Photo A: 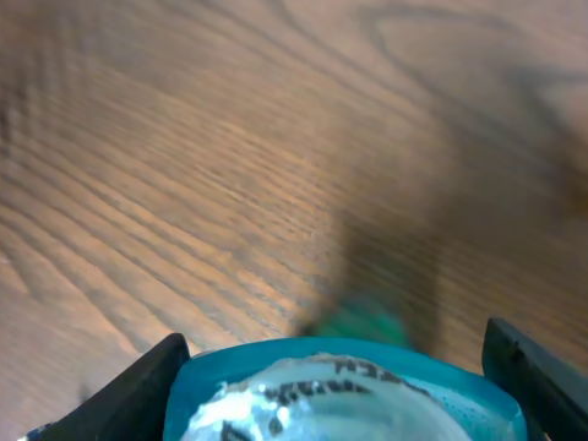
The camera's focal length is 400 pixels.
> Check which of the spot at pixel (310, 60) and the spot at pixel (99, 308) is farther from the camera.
the spot at pixel (310, 60)
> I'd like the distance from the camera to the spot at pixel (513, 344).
7.3 cm
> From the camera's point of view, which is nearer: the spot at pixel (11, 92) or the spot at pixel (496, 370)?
the spot at pixel (496, 370)
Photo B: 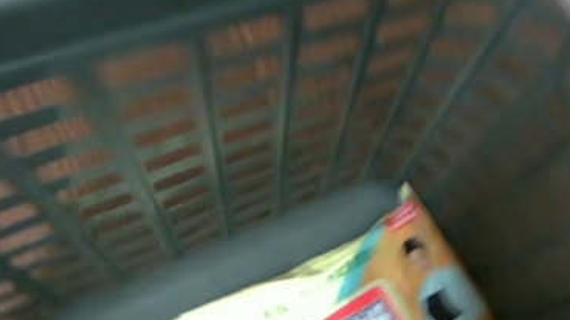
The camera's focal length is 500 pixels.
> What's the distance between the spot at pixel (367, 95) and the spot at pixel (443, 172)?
9.8 cm
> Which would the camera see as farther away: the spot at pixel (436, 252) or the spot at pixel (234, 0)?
the spot at pixel (436, 252)
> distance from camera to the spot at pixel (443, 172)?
31.8 cm
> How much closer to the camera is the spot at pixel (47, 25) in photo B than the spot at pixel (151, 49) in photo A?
12.3 cm
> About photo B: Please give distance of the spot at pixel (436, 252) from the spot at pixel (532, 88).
13.9 cm
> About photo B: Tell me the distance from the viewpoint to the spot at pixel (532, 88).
23.0 cm
